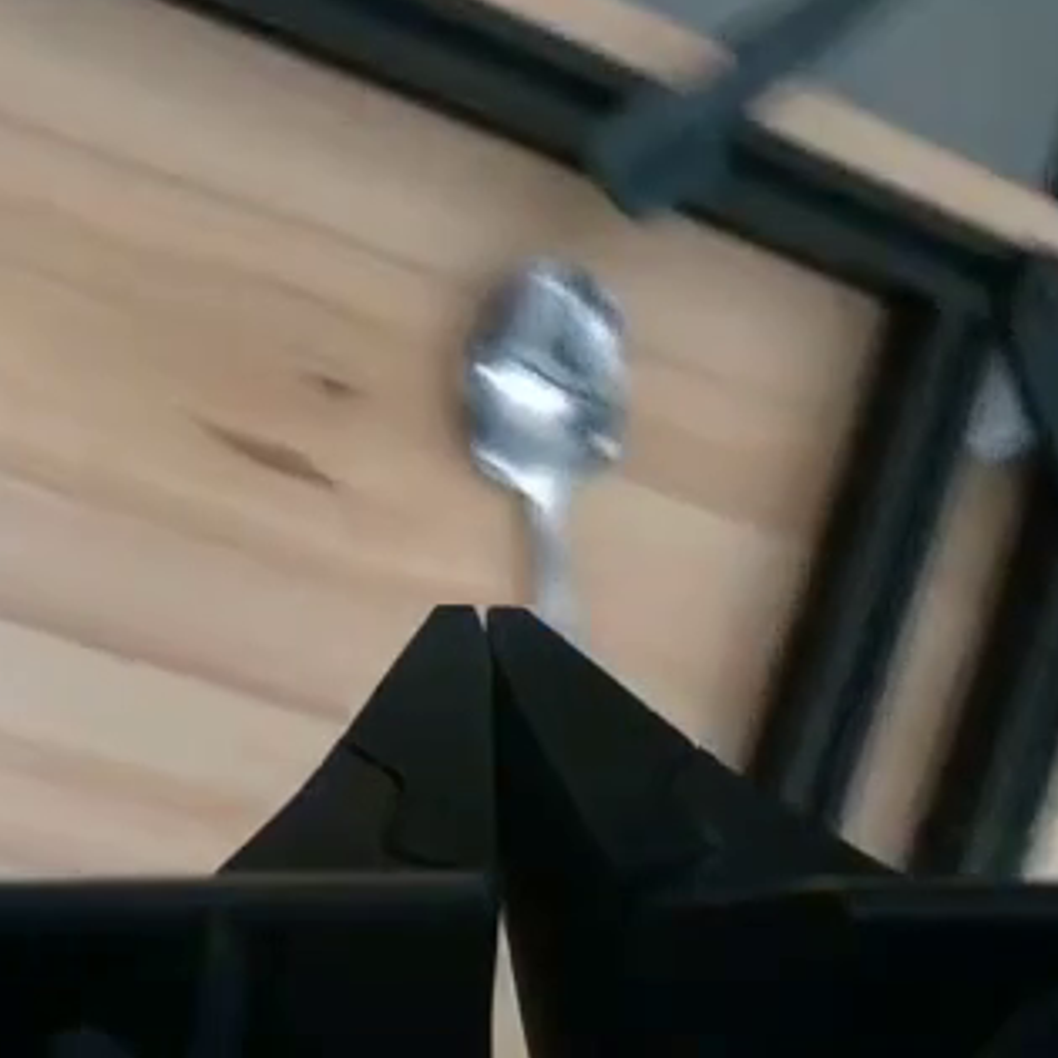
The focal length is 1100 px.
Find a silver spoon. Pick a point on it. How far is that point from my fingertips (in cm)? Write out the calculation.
Where the fingertips would meet: at (500, 654), depth ≈ 10.9 cm
Silver spoon: at (549, 344), depth ≈ 25.3 cm
Forward = object depth - fingertip depth = 25.3 - 10.9 = 14.4 cm
Right of the fingertips ≈ 2.5 cm
Down from the fingertips ≈ -4.7 cm
Distance = sqrt(forward^2 + right^2 + down^2) = sqrt(14.4^2 + 2.5^2 + (-4.7)^2) = 15.4 cm
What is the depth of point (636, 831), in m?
0.065
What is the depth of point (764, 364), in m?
0.266
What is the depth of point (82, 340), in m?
0.232
